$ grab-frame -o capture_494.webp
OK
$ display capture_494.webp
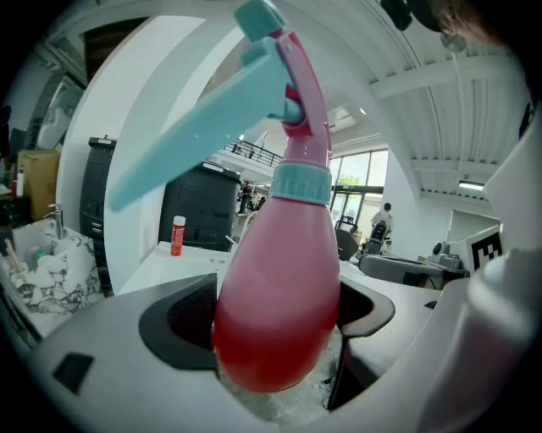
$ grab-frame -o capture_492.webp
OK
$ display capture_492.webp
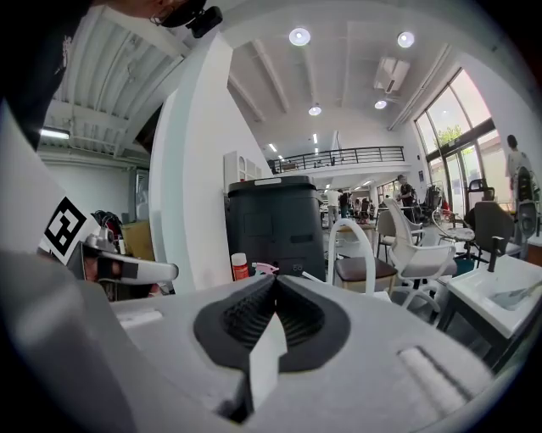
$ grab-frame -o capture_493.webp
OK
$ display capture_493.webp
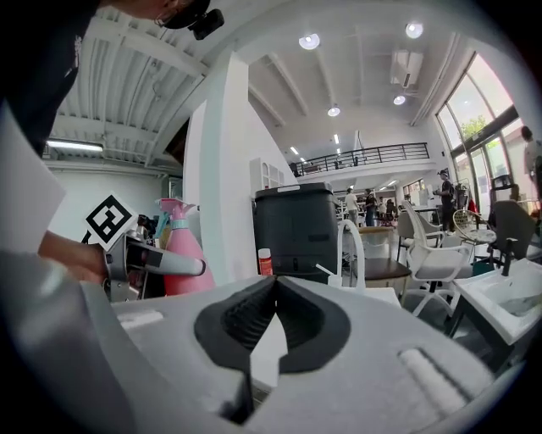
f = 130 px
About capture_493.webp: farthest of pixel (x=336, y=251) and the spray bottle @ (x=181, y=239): Pixel (x=336, y=251)
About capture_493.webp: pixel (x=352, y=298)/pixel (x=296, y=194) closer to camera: Pixel (x=352, y=298)
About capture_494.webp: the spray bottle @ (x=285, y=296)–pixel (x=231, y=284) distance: 0.033 m
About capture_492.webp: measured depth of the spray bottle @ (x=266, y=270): 0.437 m
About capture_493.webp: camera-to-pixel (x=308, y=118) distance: 4.737 m
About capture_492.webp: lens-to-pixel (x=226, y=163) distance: 1.916 m
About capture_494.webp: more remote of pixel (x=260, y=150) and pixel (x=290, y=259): Pixel (x=260, y=150)
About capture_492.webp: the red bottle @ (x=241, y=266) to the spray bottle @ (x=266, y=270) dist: 0.112 m
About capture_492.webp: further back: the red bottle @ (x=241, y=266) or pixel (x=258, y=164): Pixel (x=258, y=164)
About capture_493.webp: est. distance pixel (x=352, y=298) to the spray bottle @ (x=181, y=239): 0.226 m
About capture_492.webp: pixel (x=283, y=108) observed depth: 4.360 m
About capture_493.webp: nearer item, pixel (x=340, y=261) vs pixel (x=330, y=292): Pixel (x=330, y=292)
